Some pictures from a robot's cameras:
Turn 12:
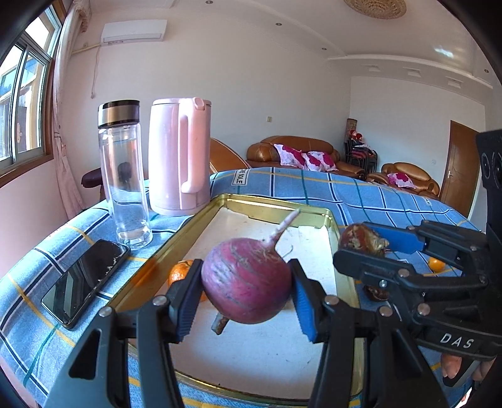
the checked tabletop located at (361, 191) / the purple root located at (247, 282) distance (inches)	19
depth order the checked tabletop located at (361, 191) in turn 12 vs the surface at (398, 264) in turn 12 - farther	checked tabletop located at (361, 191) in turn 12
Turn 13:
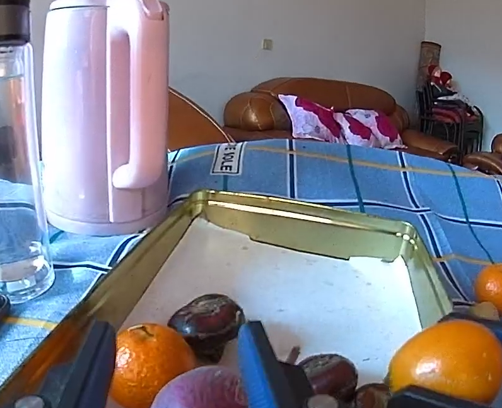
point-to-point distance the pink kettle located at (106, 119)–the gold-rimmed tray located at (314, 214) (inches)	8
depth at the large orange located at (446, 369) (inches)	4
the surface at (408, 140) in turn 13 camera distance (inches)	131
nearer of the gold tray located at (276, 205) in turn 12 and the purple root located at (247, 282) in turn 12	purple root
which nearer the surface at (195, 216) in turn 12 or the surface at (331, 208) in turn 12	surface at (195, 216) in turn 12
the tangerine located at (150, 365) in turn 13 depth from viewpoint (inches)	6
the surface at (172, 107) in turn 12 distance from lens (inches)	11
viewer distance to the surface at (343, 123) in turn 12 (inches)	148
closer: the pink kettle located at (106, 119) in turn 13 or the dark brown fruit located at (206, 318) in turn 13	dark brown fruit
